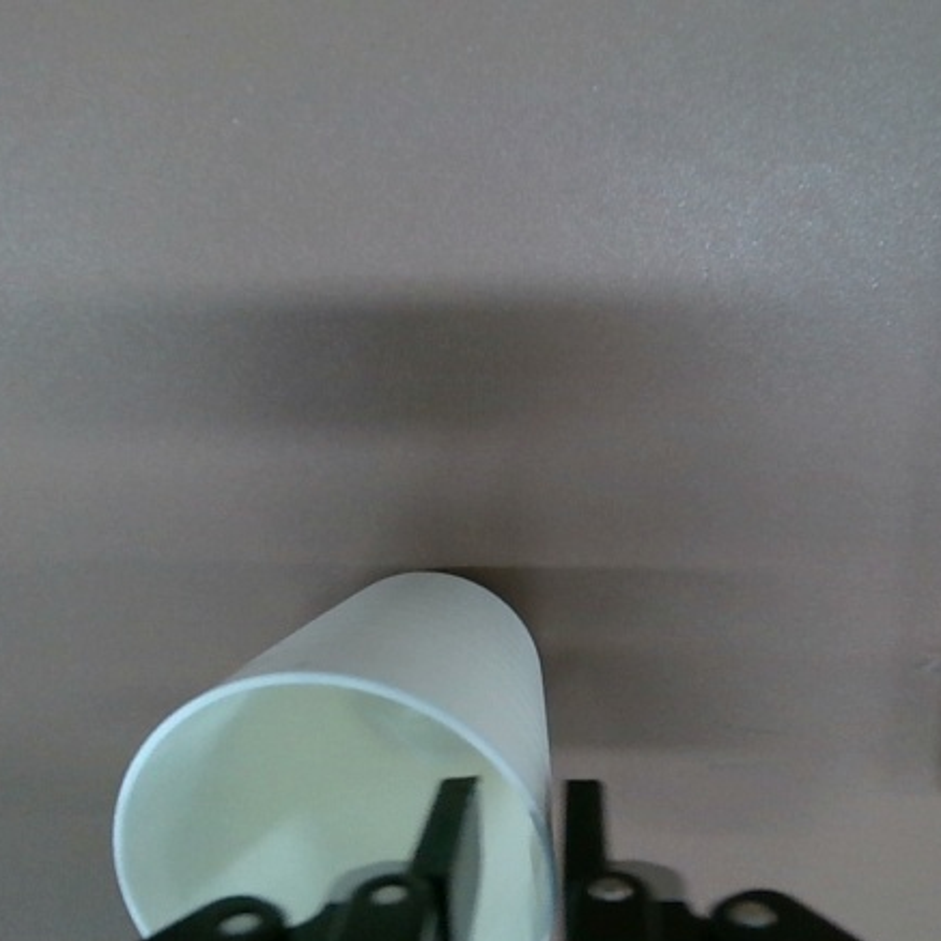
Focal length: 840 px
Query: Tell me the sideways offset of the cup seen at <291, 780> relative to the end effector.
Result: Something like 5.2 cm left.
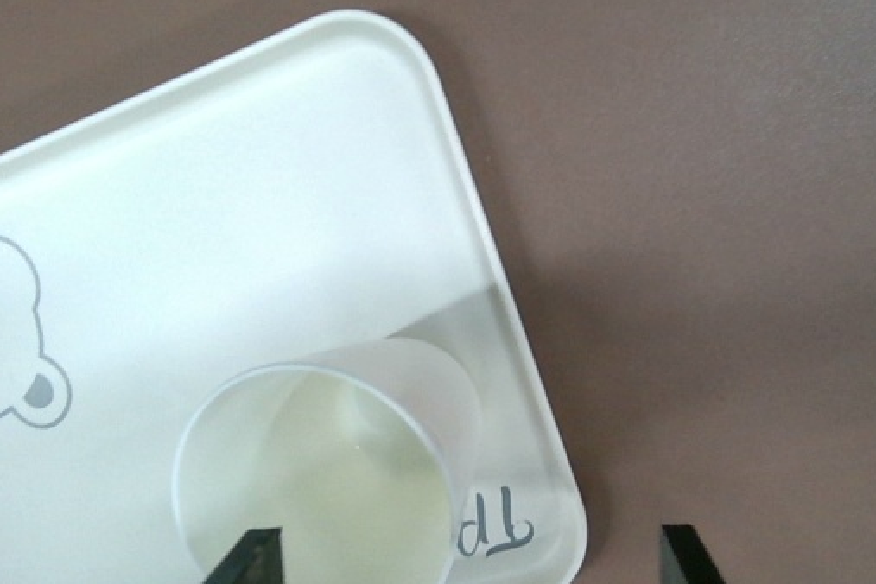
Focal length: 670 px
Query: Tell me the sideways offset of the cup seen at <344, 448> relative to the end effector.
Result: Something like 5.1 cm left.
